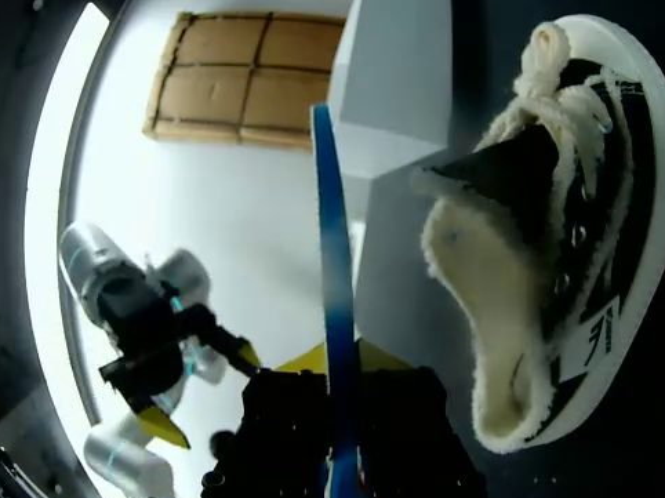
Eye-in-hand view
**Question:** Estimate the distance between the camera and the surface at (106,146). Round it.
**Answer:** I'd estimate 1.3 m.

**Question:** Measure how far the surface at (330,51) and the surface at (348,185) are from each other. Round it.
**Answer:** It comes to 0.7 m.

**Question:** Checking: how far is the surface at (257,130) from my camera right now? Round it.
**Answer:** It's 1.3 m away.

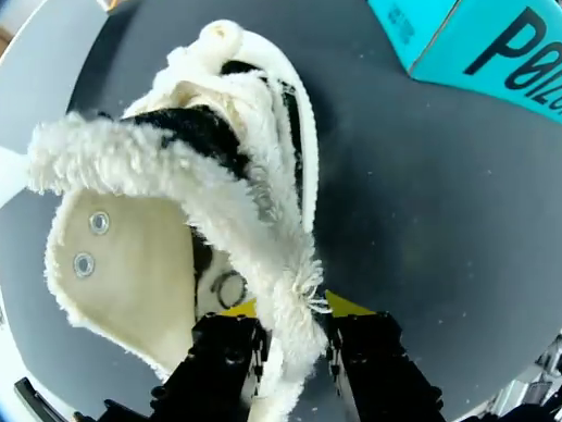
**Question:** Measure how far the surface at (423,276) and the surface at (496,239) are from each other. Round it.
**Answer:** It comes to 0.1 m.

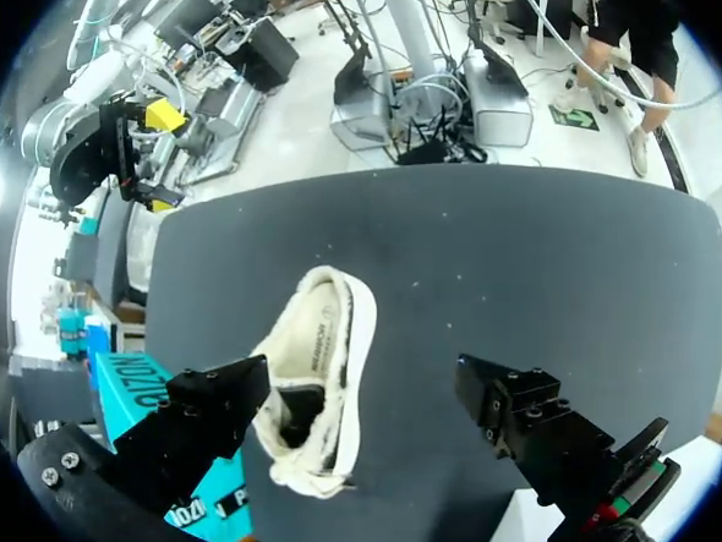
**Question:** Measure how far the surface at (409,109) and the surface at (280,54) are from each other. Round it.
**Answer:** It comes to 1.5 m.

